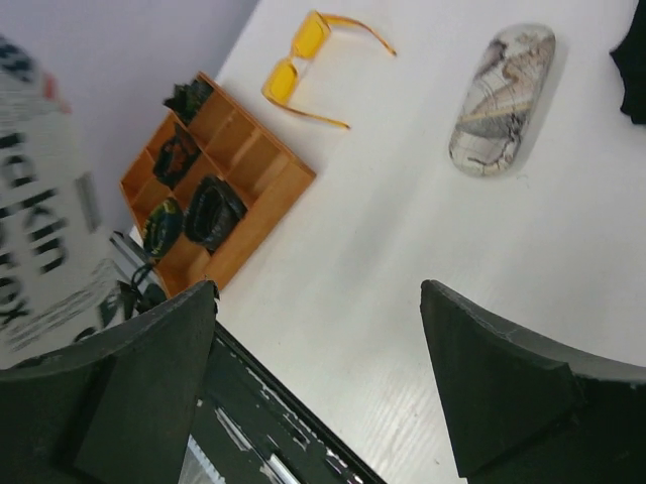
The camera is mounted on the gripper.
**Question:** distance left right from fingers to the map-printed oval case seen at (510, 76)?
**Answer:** Right: 0.179m.

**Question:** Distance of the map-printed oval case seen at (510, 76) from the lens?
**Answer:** ~0.367m.

